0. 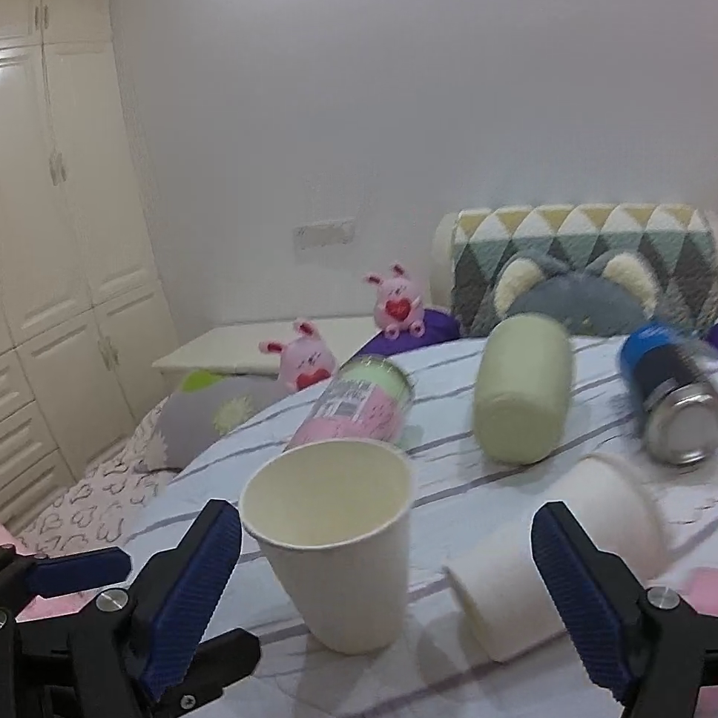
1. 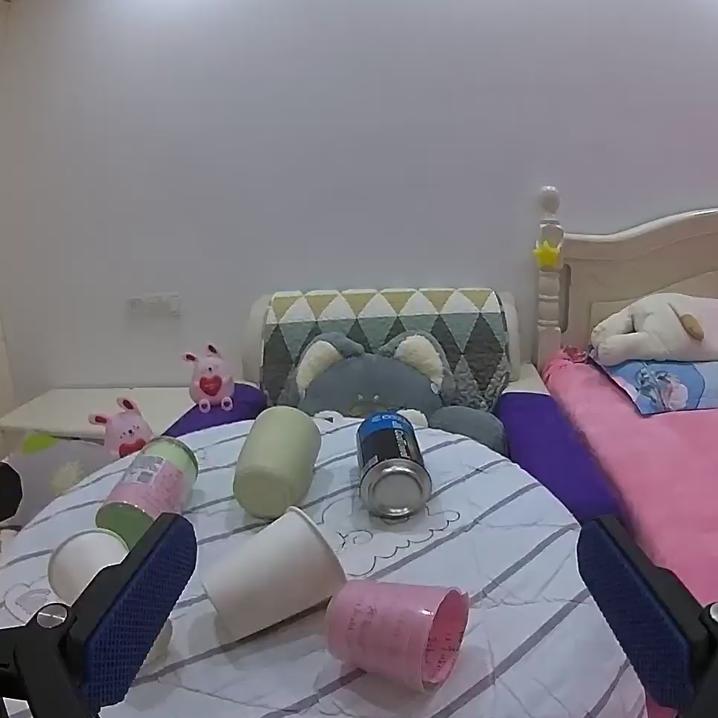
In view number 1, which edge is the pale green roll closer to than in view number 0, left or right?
Left.
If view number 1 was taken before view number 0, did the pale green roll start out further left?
Yes.
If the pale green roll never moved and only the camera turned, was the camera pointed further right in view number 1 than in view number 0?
Yes.
